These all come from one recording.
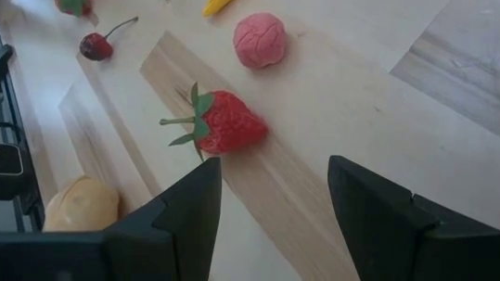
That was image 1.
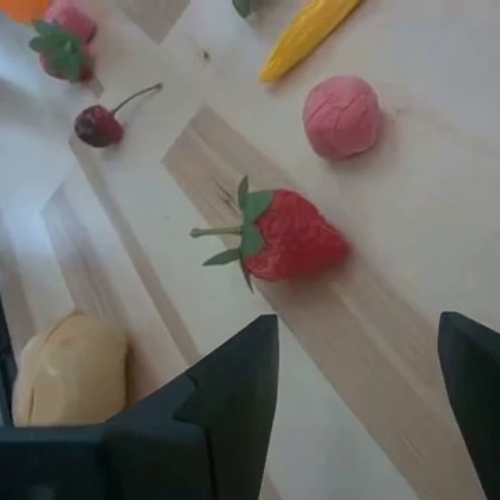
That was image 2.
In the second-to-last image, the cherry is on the left.
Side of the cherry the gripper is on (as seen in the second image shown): right
